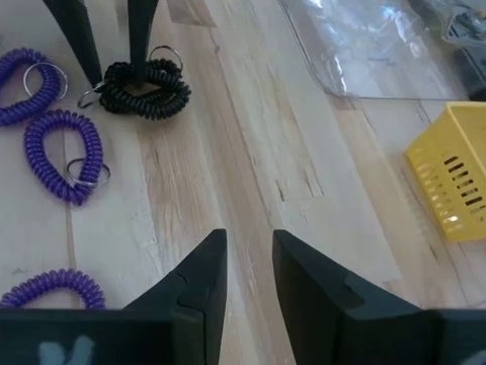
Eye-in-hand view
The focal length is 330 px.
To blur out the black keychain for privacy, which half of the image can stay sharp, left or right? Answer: right
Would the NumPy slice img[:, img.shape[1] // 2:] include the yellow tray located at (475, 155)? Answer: yes
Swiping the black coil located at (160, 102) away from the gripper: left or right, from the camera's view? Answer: left
